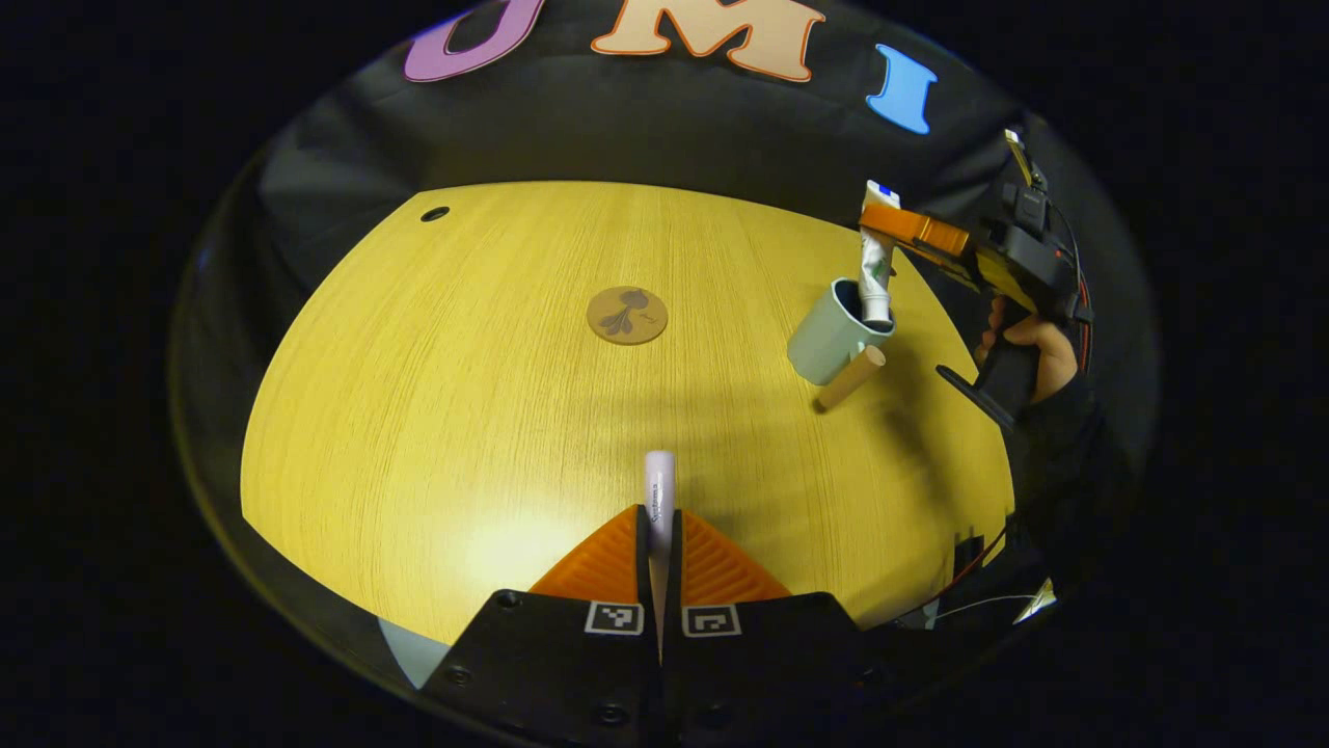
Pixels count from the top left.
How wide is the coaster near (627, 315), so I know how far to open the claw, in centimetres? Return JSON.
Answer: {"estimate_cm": 8.6}
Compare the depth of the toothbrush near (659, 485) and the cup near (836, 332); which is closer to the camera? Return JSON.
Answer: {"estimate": "toothbrush"}
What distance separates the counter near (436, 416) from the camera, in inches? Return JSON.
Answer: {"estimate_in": 9.6}
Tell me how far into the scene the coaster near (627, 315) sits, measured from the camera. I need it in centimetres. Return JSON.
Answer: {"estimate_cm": 33.9}
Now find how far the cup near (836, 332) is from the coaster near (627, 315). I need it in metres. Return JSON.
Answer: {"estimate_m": 0.211}
